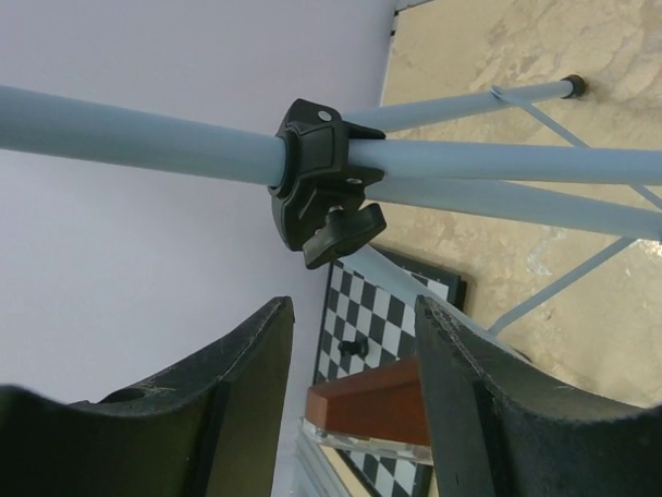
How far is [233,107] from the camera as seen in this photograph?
2.201 ft

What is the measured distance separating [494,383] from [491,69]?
499 millimetres

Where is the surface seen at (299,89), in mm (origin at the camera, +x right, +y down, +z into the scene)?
(-45, -234, 701)

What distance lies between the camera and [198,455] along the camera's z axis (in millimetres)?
64

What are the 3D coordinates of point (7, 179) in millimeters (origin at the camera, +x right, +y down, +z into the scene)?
(-391, -83, 586)

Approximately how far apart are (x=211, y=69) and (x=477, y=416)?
0.659 meters

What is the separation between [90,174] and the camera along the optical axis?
621mm

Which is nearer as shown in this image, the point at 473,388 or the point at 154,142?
the point at 473,388

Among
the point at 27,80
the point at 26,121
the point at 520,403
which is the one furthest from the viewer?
the point at 27,80

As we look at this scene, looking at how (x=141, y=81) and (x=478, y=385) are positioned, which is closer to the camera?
(x=478, y=385)

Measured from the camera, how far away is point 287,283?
77.0 cm

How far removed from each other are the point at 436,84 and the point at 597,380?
0.394m

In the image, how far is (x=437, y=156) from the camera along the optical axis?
0.158 m

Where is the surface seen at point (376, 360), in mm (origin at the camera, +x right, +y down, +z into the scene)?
(60, 148, 626)

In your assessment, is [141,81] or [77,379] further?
[77,379]

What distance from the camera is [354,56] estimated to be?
28.40 inches

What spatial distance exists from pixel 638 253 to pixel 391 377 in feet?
0.703

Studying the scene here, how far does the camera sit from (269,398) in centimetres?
11.2

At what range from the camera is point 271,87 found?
0.684 meters

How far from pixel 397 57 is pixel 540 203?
526mm

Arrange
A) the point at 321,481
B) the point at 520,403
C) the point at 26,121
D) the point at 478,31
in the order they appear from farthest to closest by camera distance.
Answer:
1. the point at 321,481
2. the point at 478,31
3. the point at 26,121
4. the point at 520,403

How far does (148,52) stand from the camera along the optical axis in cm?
61.3

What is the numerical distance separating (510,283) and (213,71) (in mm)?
474
